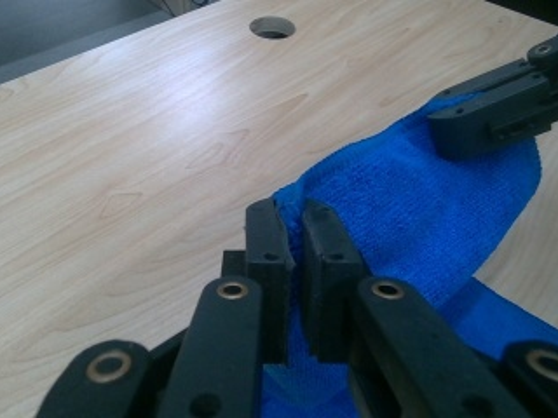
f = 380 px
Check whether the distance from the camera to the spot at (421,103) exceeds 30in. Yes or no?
No
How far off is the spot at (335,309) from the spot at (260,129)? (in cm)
23.9cm
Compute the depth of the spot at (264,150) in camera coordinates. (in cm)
28.6cm
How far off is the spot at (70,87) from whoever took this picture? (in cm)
31.1cm
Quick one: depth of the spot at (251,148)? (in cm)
28.6cm
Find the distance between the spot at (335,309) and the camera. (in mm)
77mm
